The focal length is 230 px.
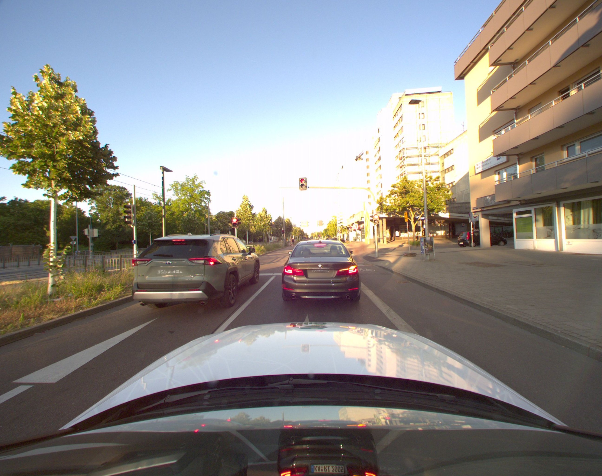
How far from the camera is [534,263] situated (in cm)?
867

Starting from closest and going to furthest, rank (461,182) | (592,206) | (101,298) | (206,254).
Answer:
(206,254) → (101,298) → (592,206) → (461,182)

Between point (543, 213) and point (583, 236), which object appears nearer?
point (583, 236)

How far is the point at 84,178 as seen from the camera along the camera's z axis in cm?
684

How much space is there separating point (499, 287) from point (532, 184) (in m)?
9.55

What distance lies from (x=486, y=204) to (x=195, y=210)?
67.6 metres

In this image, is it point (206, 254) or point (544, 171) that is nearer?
point (206, 254)

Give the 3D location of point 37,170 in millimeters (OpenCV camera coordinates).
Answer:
(-6876, -1684, 5790)

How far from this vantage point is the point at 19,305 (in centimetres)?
507

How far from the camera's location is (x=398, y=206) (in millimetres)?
32451

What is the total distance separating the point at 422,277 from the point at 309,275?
4.84m

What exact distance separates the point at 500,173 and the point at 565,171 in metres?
9.19

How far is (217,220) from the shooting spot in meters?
80.0

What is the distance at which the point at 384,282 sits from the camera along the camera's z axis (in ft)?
25.2

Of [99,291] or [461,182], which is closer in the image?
[99,291]

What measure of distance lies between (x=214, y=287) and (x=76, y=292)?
465 cm

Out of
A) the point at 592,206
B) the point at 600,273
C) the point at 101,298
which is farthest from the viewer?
the point at 592,206

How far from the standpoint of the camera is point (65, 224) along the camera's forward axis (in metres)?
56.5

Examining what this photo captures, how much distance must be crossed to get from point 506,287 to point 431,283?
1667 mm

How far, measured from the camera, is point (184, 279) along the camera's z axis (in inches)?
169

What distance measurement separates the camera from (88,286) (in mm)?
5898

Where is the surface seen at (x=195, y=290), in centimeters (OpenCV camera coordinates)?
(-208, 100, 426)

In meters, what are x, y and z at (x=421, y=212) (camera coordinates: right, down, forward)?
(18.55, -3.87, 35.94)
